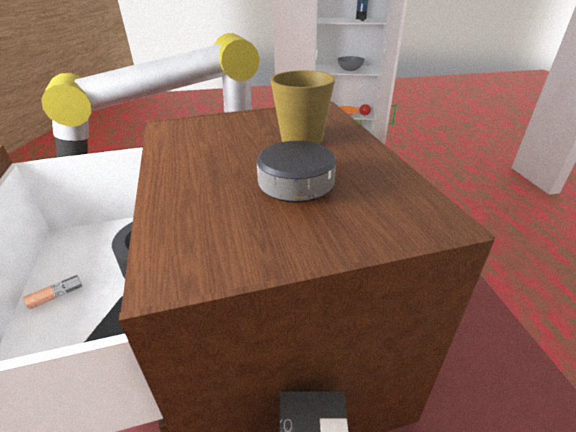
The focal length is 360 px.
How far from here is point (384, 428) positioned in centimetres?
49.3

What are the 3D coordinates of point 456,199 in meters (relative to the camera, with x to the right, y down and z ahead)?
(1.155, -0.111, 2.434)

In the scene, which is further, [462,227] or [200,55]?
[200,55]

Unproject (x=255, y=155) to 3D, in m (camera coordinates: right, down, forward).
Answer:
(-0.042, -0.079, 0.461)

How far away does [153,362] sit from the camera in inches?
11.22

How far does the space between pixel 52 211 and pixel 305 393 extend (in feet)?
1.652

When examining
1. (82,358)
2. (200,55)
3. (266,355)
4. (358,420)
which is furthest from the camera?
(200,55)

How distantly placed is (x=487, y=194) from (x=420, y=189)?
8.001ft

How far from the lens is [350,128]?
0.529 m

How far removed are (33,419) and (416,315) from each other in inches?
13.99

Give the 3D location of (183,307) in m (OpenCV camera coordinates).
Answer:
(-0.076, 0.066, 0.259)

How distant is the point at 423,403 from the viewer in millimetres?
481

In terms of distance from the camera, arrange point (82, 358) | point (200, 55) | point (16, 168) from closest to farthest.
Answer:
point (82, 358) → point (16, 168) → point (200, 55)

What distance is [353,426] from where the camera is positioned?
0.461 meters

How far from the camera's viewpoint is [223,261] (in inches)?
11.76

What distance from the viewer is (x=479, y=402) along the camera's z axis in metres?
0.534

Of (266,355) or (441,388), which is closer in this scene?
(266,355)

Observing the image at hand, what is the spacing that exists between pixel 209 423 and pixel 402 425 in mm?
295

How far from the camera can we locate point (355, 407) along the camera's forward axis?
0.431 metres

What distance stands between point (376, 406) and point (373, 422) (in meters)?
0.043

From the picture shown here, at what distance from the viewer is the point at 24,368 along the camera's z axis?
0.268m

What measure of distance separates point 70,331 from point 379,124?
195.9 cm

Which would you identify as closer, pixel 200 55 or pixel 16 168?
pixel 16 168
